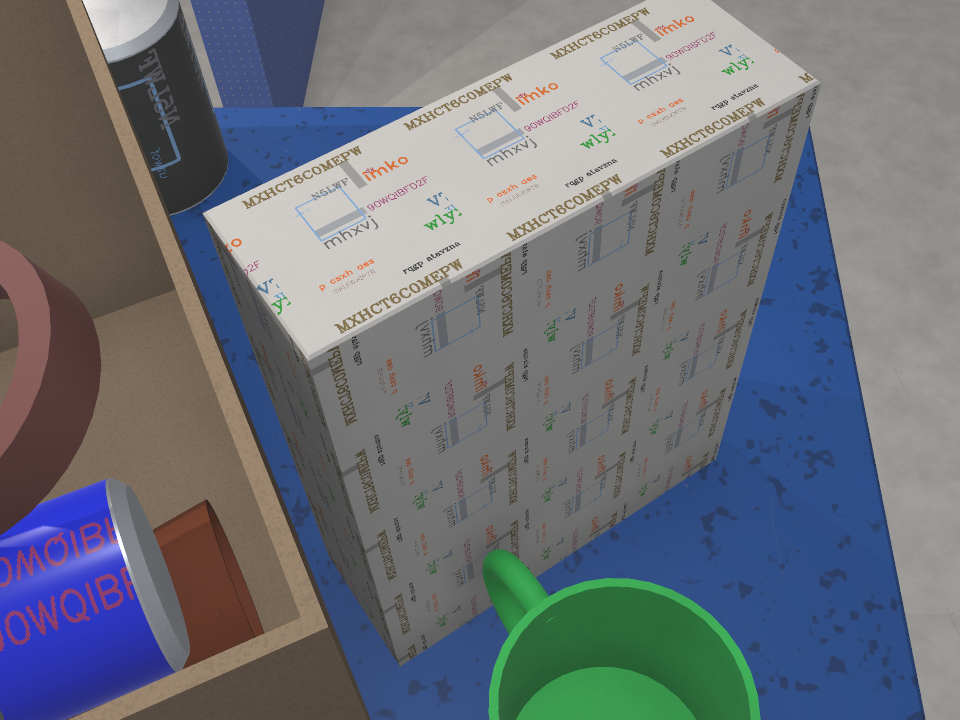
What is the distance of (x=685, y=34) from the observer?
314 millimetres

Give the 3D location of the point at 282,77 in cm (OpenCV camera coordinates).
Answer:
(-32.4, -46.3, 174.3)

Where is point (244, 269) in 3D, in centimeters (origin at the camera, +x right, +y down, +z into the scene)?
(-5.9, -2.3, 26.9)

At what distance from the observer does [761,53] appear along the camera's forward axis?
0.307 m

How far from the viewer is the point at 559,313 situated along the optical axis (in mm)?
305

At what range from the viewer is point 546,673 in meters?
0.404

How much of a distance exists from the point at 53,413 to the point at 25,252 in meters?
0.208

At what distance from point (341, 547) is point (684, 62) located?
209 millimetres

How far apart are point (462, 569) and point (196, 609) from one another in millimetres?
96

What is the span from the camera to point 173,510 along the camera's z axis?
46.7cm

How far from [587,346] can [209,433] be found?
228 mm

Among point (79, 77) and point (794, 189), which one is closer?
point (79, 77)

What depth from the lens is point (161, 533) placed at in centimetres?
39.1

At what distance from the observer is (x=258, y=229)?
0.904 feet

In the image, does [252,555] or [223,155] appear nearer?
[252,555]

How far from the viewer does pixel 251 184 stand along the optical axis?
23.03 inches

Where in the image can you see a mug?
[610, 652]

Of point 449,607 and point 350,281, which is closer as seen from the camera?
point 350,281
